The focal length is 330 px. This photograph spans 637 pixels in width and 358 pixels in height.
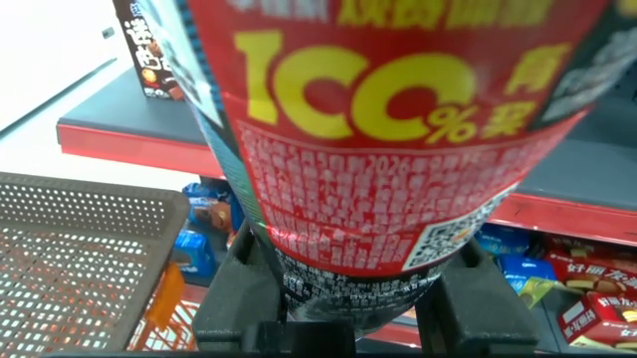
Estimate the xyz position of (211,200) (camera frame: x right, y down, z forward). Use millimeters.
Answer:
(-243, 38, 731)

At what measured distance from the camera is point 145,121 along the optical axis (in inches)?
17.08

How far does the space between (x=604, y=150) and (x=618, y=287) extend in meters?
0.439

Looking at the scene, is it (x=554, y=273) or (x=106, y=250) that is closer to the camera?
(x=106, y=250)

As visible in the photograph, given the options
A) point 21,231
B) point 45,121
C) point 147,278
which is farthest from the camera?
point 45,121

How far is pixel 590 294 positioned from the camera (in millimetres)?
638

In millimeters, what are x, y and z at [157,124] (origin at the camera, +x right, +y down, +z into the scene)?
(-215, -76, 432)

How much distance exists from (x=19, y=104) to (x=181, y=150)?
195.7cm

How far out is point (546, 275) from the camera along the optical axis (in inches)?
25.50

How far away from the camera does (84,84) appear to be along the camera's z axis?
6.870 ft

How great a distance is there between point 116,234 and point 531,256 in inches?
29.85

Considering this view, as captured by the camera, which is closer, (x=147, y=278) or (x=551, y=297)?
(x=147, y=278)

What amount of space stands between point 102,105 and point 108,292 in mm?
251

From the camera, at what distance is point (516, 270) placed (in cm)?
64.8

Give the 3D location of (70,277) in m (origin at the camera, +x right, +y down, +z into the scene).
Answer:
(-0.313, 0.118, 0.407)

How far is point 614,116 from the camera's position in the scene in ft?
1.758

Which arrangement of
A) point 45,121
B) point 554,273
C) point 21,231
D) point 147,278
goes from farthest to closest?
point 45,121
point 554,273
point 21,231
point 147,278

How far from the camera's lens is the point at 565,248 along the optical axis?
0.696 m

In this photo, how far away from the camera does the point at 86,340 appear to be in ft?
1.181

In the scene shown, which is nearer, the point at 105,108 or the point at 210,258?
the point at 105,108

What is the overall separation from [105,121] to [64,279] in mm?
204

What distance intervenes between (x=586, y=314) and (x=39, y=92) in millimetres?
2497

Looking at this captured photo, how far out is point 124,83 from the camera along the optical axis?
19.70 inches
